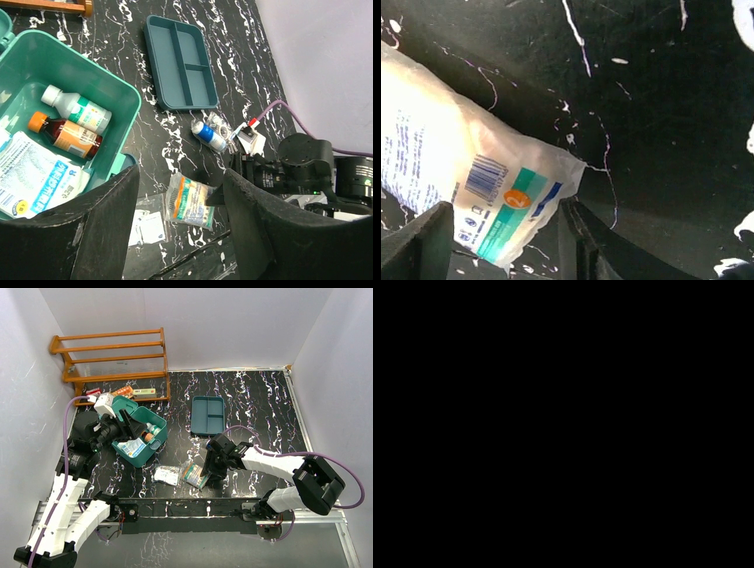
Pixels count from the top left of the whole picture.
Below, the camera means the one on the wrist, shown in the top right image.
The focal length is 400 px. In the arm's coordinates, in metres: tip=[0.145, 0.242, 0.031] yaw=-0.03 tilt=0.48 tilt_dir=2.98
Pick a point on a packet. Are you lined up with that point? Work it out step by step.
Packet: pixel (407, 150)
Spot straight below the gripper: (505, 208)
Error right in the image ≈ -0.039 m
Error up in the image ≈ 0.016 m
Image right, in the arm's axes = (cos(yaw), sin(yaw)) = (cos(-0.03), sin(-0.03)) = (1.000, -0.030)
Image up, in the arm's axes = (-sin(yaw), cos(yaw)) = (0.030, 1.000)
Move = error right × image right + error up × image up = -0.039 × (1.000, -0.030) + 0.016 × (0.030, 1.000) = (-0.039, 0.017) m
New position = tip + move = (0.145, 0.242) + (-0.039, 0.017) = (0.106, 0.259) m
Distance to move = √((-0.039)² + 0.017²) = 0.043 m
Lined up (within 0.02 m)? 0.043 ≥ 0.02, so no
